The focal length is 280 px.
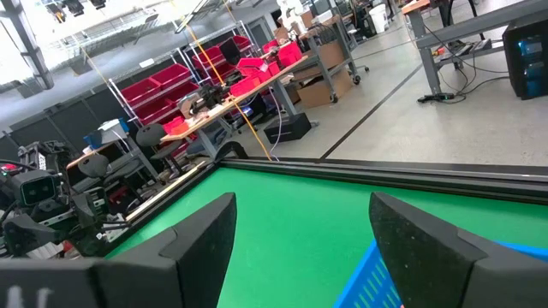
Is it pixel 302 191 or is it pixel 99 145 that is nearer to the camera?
pixel 302 191

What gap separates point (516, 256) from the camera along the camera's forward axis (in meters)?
0.06

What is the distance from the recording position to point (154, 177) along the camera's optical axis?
156.53 inches

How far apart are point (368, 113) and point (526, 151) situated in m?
1.57

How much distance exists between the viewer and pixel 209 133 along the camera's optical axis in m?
3.44

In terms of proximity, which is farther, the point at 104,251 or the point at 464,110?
the point at 464,110

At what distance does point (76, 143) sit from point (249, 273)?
14.916ft

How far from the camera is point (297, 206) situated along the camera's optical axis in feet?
1.40

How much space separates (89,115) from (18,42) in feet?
3.67

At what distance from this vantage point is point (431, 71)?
2.41 meters

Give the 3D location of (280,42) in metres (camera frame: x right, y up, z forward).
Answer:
(0.064, 1.478, 3.576)

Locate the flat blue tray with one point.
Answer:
(385, 274)

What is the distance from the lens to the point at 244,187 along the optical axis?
588 mm

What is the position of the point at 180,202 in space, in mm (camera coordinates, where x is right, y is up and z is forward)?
(-242, -118, 700)

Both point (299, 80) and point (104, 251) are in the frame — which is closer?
point (104, 251)

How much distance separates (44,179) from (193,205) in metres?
0.28

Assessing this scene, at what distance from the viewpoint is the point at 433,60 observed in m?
2.38

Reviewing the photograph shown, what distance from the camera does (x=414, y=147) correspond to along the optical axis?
1.96 metres
